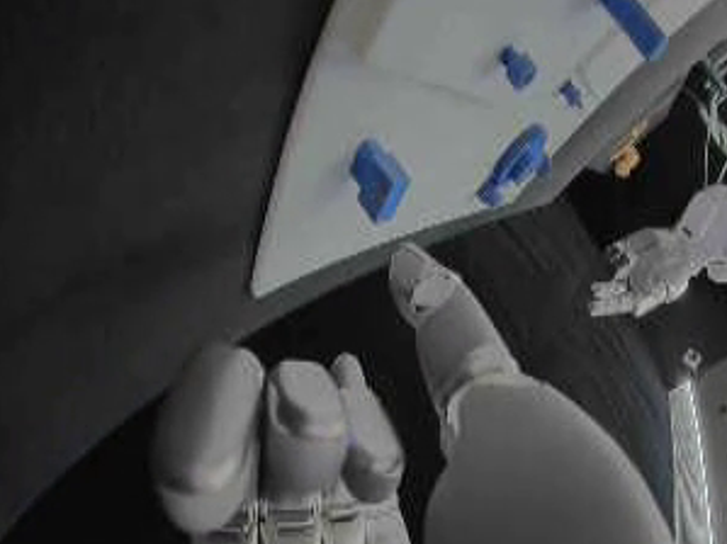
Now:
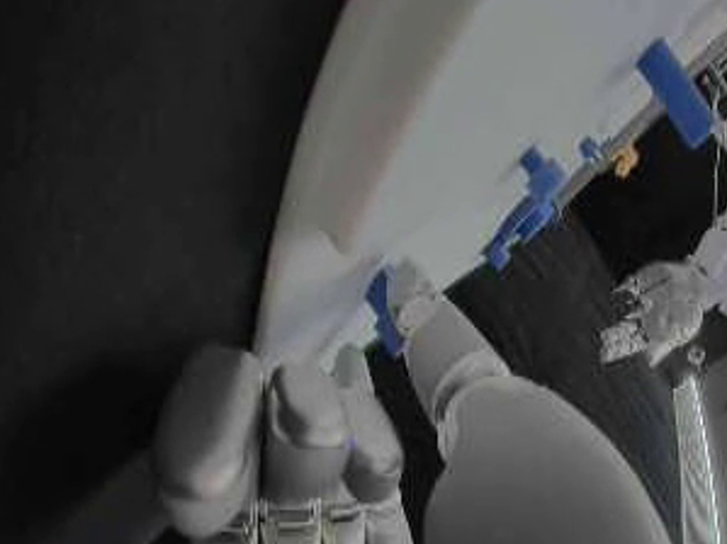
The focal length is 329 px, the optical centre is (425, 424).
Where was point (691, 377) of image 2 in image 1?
[687, 380]
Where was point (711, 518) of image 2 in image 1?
[704, 519]
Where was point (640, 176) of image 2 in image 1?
[641, 176]
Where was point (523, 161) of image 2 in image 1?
[503, 58]
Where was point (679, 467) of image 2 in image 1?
[674, 468]
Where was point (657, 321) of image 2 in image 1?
[645, 279]
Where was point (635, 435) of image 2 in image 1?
[630, 431]
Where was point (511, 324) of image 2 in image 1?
[509, 309]
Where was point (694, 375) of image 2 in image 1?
[690, 378]
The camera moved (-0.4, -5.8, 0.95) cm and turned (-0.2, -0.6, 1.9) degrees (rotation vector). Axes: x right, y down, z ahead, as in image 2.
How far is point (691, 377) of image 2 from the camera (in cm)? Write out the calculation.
In image 1: (687, 380)
Lens distortion: too large to triangulate
Estimated depth ≈ 226.6 cm
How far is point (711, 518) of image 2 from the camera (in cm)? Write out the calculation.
In image 1: (704, 519)
Lens distortion: too large to triangulate
Estimated depth ≈ 147.0 cm
